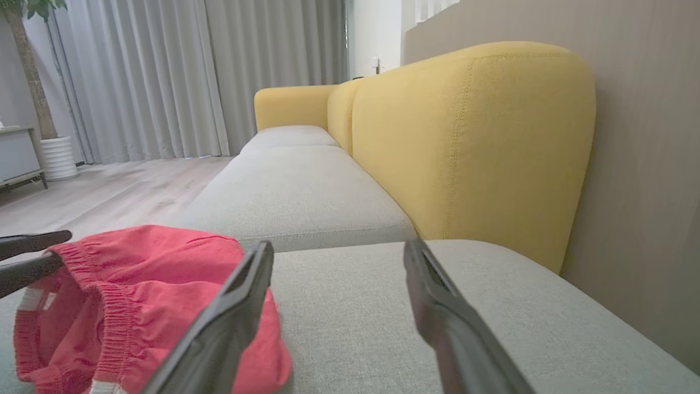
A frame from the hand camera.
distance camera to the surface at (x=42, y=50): 116.8 inches
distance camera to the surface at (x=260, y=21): 132.5 inches
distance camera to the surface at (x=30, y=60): 100.0 inches
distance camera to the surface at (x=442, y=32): 53.3 inches
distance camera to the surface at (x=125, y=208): 75.9 inches
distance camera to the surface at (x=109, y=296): 8.4 inches
